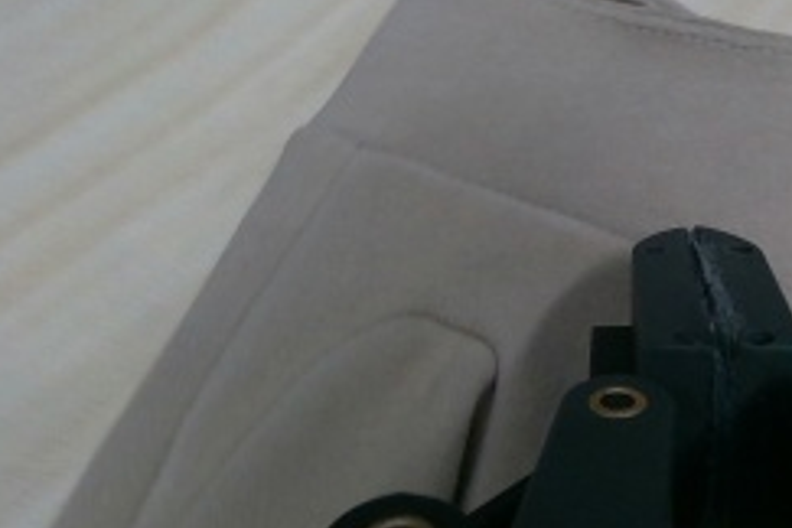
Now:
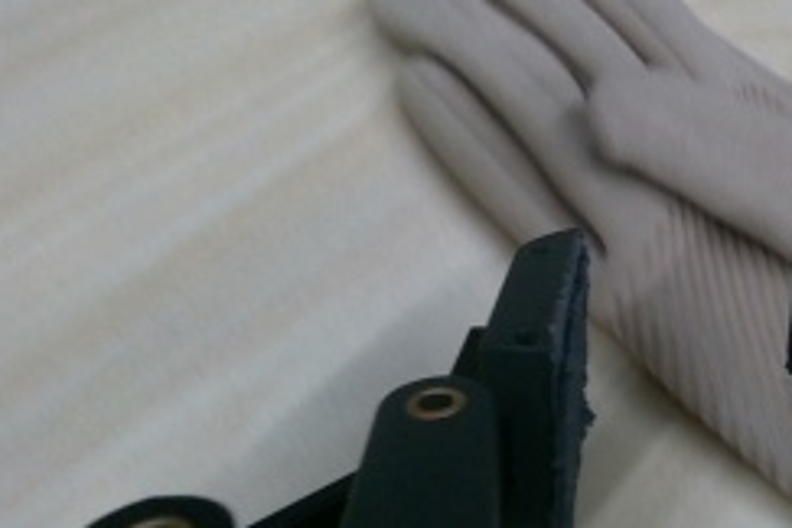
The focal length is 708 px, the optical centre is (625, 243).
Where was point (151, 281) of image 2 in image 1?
out of view
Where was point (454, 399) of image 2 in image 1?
on the gripper
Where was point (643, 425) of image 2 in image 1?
out of view
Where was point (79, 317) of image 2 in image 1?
out of view
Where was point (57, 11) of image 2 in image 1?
out of view
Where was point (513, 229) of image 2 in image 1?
out of view
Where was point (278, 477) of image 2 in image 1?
out of view
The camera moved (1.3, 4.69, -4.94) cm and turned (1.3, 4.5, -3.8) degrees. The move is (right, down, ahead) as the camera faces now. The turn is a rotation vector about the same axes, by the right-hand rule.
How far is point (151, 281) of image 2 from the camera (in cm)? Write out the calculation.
Match in image 1: out of view, so can't triangulate
Depth: about 13.0 cm
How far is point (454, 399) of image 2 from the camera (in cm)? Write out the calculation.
Match in image 1: it moves with the camera, so can't triangulate
Depth: about 6.9 cm
